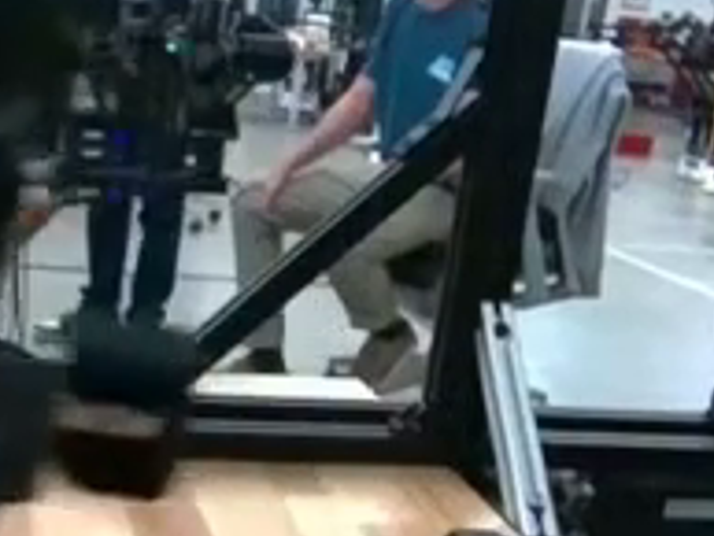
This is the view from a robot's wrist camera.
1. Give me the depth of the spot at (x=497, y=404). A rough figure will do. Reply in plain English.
The spot at (x=497, y=404) lies at roughly 80 centimeters from the camera.
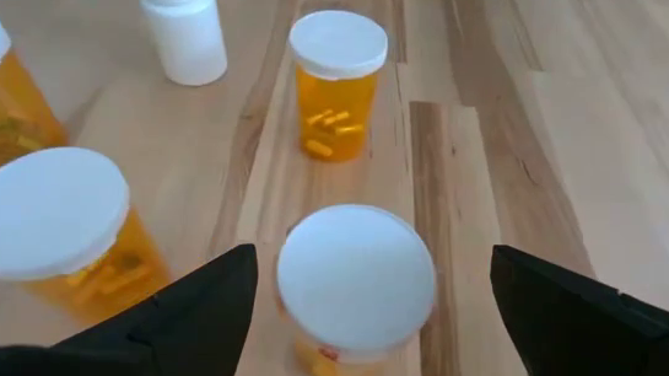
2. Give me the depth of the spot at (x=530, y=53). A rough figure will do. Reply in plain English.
The spot at (x=530, y=53) lies at roughly 30 centimeters from the camera.
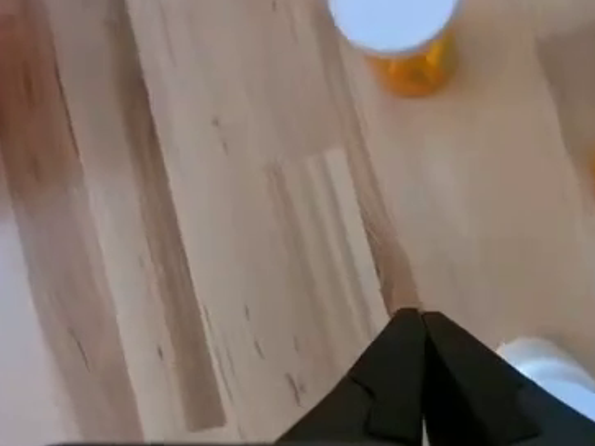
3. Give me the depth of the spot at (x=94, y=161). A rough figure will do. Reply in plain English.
The spot at (x=94, y=161) lies at roughly 28 centimeters from the camera.
